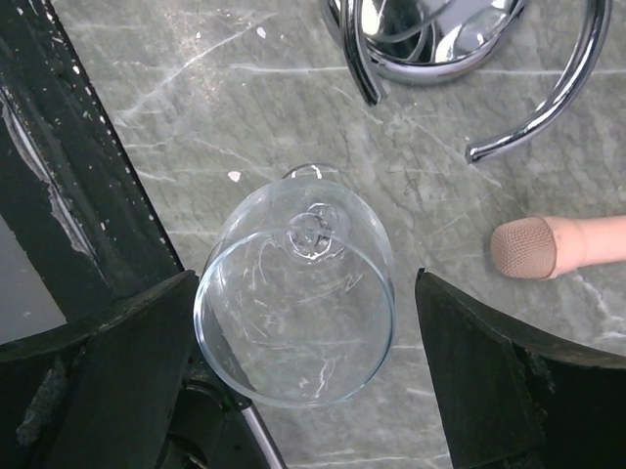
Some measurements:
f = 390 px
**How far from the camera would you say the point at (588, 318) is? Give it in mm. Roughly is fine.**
approx. 329mm

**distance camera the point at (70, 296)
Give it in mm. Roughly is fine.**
approx. 328mm

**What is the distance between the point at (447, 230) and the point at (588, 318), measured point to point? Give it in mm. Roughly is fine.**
approx. 150mm

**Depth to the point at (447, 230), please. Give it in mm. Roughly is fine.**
approx. 311mm

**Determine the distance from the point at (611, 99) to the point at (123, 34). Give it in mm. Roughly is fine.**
approx. 364mm

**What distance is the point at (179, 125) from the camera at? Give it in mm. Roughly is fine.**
approx. 295mm

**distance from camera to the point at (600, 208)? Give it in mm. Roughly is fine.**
approx. 304mm

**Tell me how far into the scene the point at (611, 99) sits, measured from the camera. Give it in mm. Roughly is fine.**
approx. 283mm

